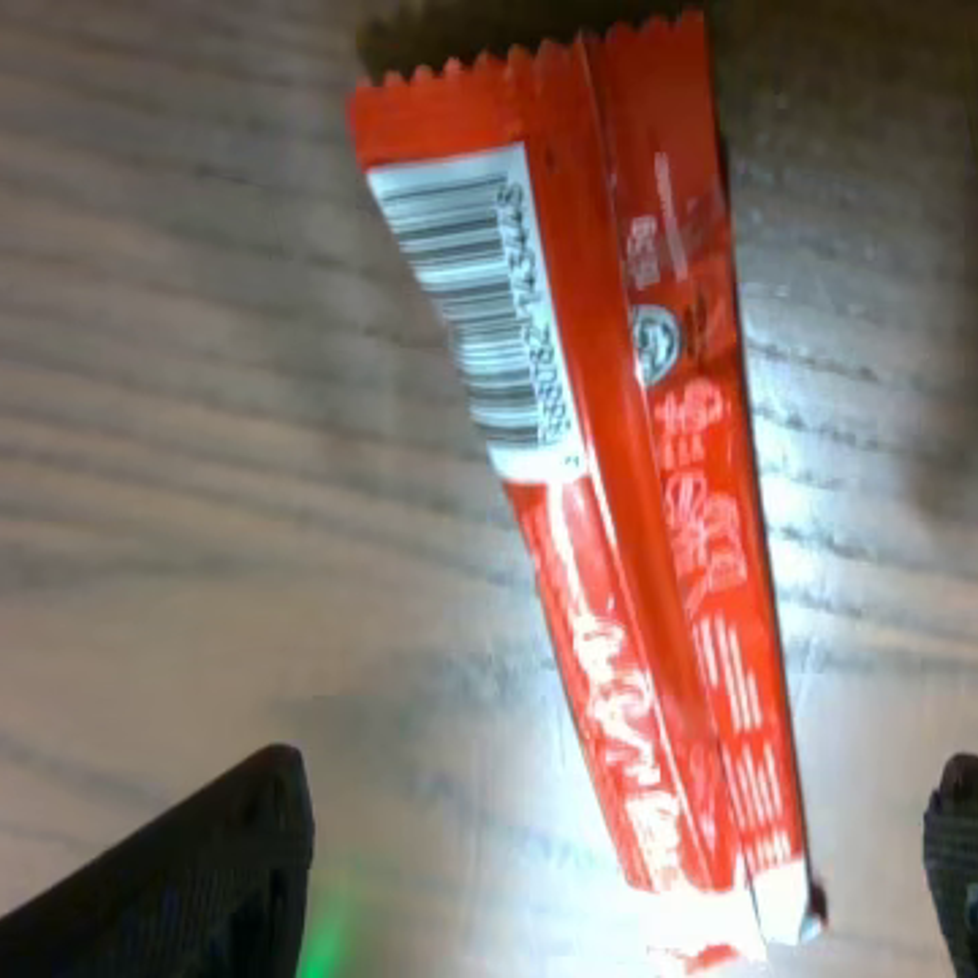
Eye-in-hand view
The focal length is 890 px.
Query: How far to the left or right of where the gripper is pointing is the orange pouch in cm? Just the number. Positive means right.
Result: -0.6
Query: how far is the orange pouch in front of gripper along the direction its pointing
Measure in cm. Just the number.
Result: 1.3
Query: How big a vertical shift, in the gripper frame, aims the gripper at the orange pouch in cm? Just the number. Count down as positive.
Result: -6.5
